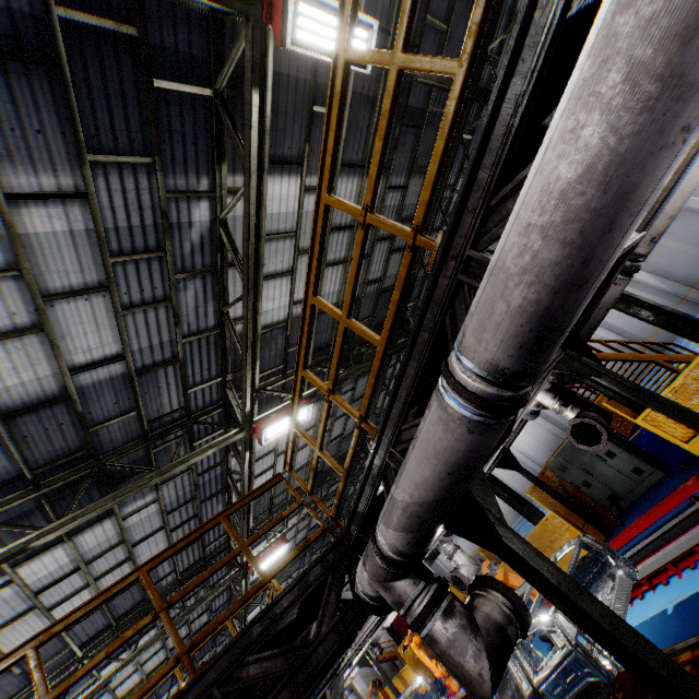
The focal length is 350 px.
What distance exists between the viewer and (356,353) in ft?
42.2

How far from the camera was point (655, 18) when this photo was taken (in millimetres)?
1089

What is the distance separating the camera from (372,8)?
646cm

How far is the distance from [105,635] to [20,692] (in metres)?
1.94

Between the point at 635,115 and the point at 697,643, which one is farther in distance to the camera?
the point at 697,643

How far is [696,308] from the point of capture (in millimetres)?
18984

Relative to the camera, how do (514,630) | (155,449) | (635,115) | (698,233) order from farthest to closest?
1. (698,233)
2. (155,449)
3. (514,630)
4. (635,115)

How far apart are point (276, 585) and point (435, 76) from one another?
433 inches

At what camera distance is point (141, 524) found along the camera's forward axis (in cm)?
927

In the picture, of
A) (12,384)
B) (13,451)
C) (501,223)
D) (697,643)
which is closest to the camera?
(501,223)

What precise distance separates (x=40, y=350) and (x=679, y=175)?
919 centimetres

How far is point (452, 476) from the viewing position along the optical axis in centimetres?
234

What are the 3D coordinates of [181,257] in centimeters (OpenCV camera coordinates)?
(-303, -167, 631)

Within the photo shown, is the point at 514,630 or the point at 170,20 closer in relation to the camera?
the point at 514,630

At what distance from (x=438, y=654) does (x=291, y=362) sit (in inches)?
315

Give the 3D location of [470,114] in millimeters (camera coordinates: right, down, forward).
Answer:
(3548, -6919, 10273)

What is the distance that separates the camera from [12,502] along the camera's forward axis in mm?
6238

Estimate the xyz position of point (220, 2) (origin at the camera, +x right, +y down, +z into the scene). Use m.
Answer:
(-1.45, -3.87, 3.90)

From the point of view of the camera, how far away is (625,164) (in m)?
1.27

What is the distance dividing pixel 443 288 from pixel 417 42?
799 centimetres

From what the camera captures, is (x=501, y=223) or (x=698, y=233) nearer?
(x=501, y=223)

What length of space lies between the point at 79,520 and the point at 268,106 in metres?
7.97

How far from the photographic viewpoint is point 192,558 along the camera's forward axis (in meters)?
12.1
